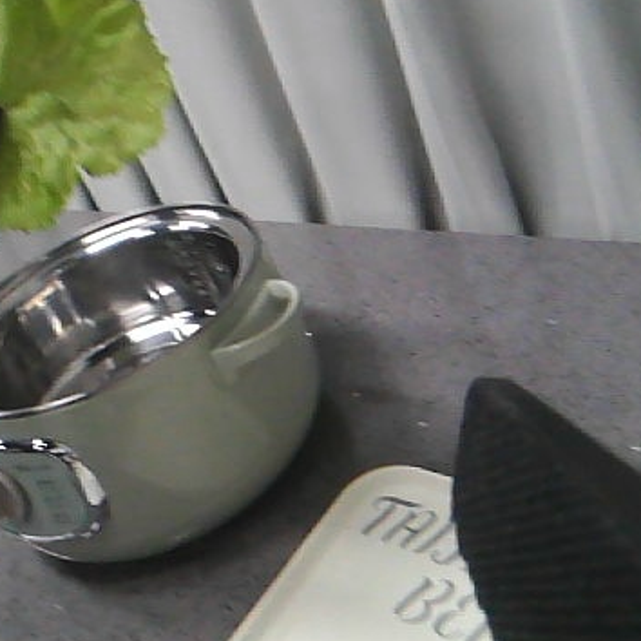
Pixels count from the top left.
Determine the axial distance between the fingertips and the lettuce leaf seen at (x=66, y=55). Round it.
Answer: 30 centimeters
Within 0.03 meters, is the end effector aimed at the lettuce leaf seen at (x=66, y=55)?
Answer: No
